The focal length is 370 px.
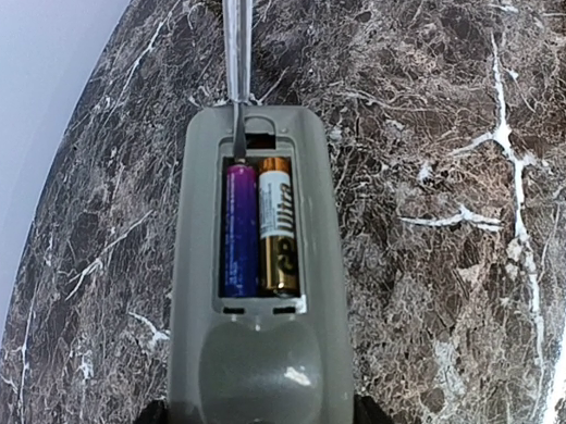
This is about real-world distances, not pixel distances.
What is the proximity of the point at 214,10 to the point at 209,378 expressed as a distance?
0.478 meters

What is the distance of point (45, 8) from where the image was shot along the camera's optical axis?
0.474 m

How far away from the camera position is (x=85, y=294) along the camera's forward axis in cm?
37.9

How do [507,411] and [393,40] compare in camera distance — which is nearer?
[507,411]

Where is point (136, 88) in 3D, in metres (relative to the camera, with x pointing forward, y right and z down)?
(0.458, -0.195, -0.168)

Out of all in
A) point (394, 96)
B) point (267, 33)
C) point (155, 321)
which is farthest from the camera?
point (267, 33)

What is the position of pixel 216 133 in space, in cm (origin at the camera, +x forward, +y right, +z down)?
(12.0, -2.2, -2.6)

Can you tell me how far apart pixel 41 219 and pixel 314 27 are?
1.503 ft

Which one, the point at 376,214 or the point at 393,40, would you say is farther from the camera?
the point at 393,40

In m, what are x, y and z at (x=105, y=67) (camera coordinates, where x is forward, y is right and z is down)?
(0.528, -0.285, -0.237)

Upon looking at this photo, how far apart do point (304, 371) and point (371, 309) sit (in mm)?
173

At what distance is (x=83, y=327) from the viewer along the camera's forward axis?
36.4cm

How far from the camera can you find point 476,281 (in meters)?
0.219

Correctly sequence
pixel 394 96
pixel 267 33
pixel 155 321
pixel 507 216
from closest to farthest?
pixel 507 216, pixel 394 96, pixel 155 321, pixel 267 33

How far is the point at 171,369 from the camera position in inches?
3.42

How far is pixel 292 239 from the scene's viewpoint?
103mm

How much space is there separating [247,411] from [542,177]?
0.245 metres

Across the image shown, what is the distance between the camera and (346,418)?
0.269 ft

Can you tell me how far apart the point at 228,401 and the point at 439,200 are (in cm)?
21.4

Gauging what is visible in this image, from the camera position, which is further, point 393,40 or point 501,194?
point 393,40

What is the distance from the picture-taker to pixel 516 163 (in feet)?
0.749

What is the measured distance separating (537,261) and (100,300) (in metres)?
0.402

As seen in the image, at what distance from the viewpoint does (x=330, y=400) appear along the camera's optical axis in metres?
0.082
